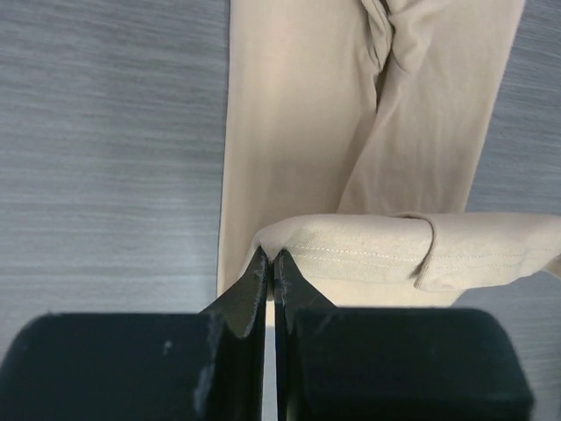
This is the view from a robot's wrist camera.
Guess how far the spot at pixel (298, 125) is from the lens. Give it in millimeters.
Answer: 243 mm
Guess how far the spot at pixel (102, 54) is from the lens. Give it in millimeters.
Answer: 201 mm
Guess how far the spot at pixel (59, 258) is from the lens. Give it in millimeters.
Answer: 232 mm
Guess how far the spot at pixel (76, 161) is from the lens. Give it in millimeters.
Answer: 216 mm
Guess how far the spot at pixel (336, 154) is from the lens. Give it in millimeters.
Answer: 257 mm
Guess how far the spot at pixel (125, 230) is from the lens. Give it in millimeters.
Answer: 237 mm
